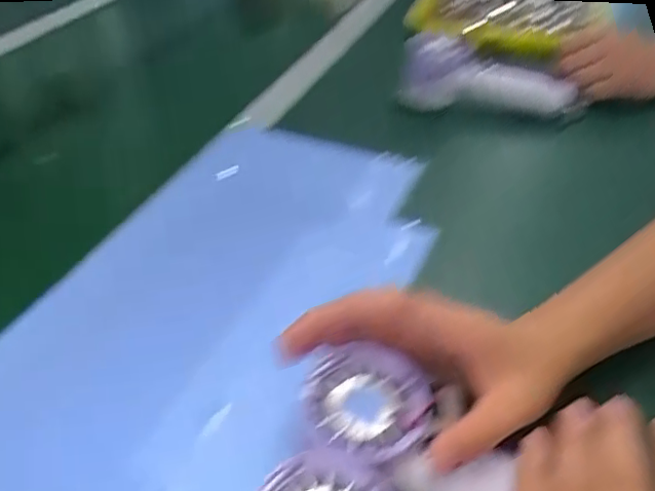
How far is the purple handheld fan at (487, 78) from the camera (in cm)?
67.8
